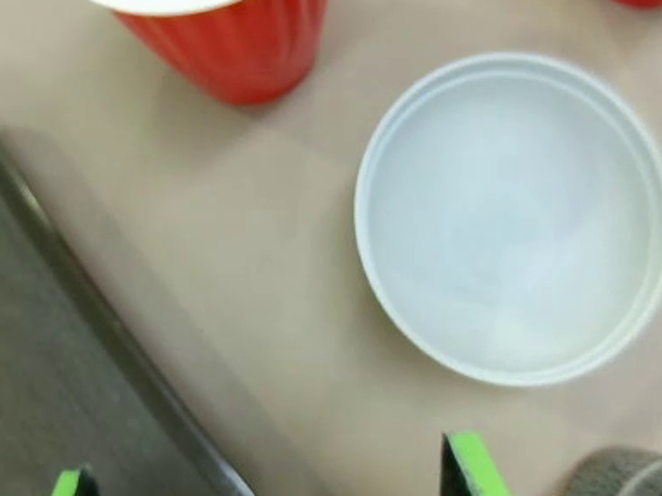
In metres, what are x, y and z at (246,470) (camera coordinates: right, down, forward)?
(-0.030, 0.085, 0.230)

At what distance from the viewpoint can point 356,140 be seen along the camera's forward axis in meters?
0.255

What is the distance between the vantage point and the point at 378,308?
0.244m

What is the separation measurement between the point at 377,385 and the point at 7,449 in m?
0.149

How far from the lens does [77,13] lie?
257mm

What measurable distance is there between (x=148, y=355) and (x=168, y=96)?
107 mm

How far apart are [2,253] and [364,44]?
6.97 inches

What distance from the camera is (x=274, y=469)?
23.1cm

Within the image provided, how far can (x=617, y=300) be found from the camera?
22.7 cm

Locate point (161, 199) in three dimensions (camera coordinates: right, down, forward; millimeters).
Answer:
(-67, -19, 243)

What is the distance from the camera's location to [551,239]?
0.806ft

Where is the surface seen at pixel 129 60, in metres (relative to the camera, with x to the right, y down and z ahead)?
(-0.085, -0.081, 0.254)

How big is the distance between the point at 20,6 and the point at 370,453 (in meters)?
0.250

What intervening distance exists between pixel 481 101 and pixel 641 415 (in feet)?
0.489

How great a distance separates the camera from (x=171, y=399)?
0.710 ft

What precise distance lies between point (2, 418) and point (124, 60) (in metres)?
0.160

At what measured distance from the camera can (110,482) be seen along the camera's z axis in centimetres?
22.3

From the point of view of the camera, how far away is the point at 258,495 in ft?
0.748
